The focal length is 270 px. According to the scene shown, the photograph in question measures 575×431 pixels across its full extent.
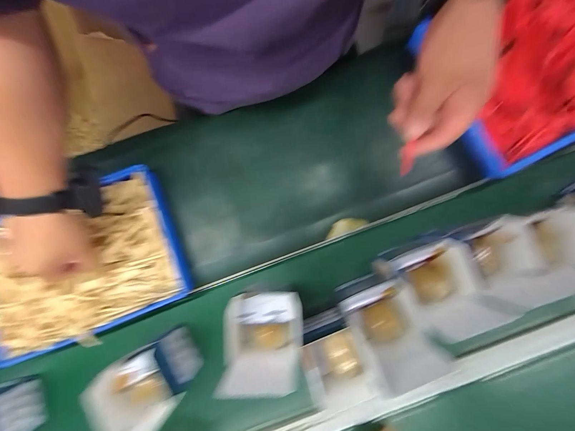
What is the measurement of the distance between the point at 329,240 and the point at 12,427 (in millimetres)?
572

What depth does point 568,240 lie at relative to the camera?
377mm

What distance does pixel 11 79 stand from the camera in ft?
0.940

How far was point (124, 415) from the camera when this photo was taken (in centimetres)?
35.6

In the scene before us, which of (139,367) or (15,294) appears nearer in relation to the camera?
(139,367)

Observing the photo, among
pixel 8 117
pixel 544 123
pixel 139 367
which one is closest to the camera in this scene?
pixel 8 117

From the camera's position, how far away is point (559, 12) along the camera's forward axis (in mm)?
408

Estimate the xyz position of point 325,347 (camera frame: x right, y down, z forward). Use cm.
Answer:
(5.4, 18.6, 37.5)

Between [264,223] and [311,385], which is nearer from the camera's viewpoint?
[311,385]

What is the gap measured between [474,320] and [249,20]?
1.294ft

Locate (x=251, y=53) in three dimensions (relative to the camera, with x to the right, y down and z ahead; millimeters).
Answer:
(-38, -173, 283)

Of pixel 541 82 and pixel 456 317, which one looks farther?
pixel 541 82

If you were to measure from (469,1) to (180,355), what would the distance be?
542mm

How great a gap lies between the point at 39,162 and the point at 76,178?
3.7 cm

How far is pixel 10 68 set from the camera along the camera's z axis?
28.4 cm

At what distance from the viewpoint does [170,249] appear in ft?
1.429

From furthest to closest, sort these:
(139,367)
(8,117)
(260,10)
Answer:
(139,367) > (8,117) > (260,10)

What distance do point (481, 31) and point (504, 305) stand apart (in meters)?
0.282

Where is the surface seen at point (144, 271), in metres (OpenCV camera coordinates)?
(-0.248, 0.096, 0.459)

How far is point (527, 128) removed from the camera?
1.418 ft

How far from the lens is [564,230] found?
1.261 ft

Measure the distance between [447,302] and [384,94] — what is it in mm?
335

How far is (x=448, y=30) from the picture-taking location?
0.240 metres
